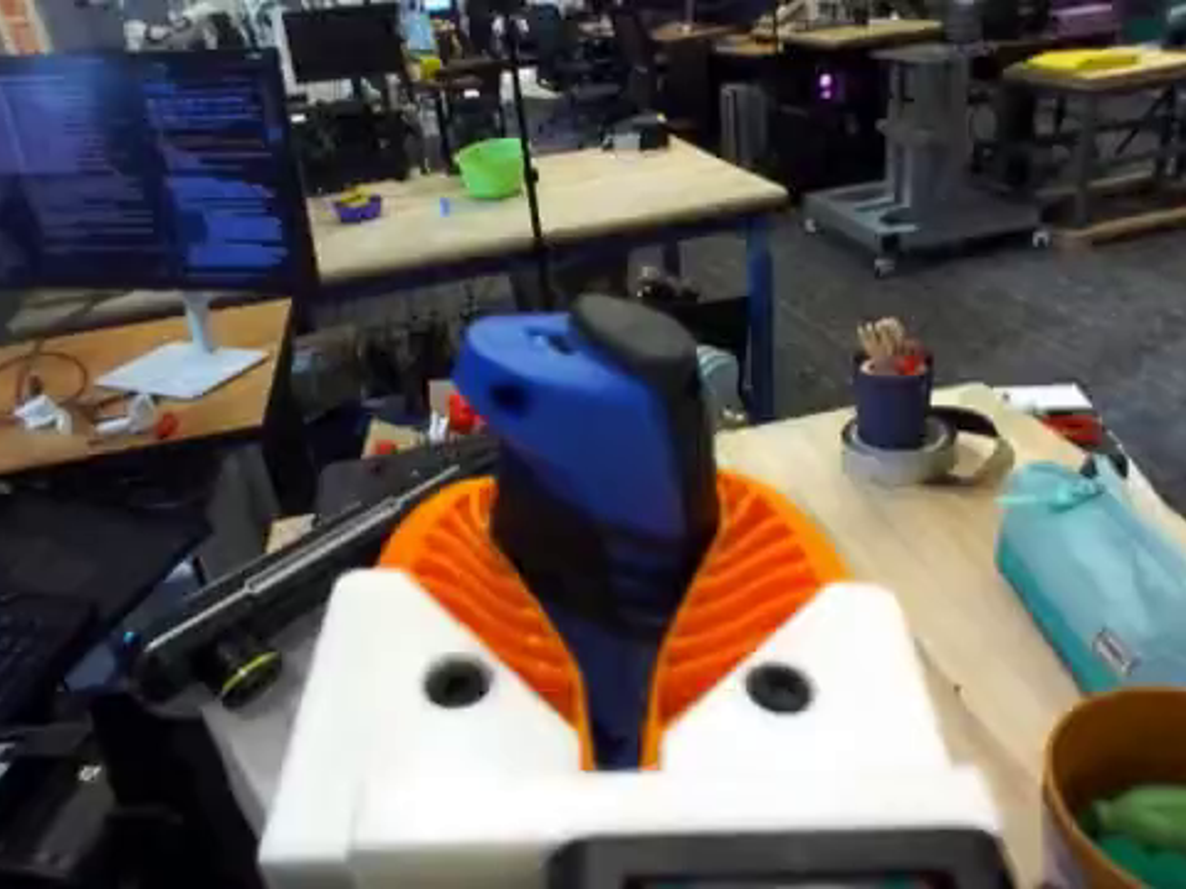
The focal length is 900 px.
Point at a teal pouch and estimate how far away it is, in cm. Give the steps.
Location: (1118, 596)
Edges: (1047, 635), (1175, 547)
Size in pixels = √((1175 − 1047)² + (635 − 547)²) = 155 px
True size ≈ 9.9 cm
Distance = focal length × true size ÷ size in pixels = 900 × 9.9 ÷ 155 = 57.5 cm
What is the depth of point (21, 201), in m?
1.219
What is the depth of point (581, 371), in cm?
16.2
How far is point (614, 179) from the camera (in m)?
2.016
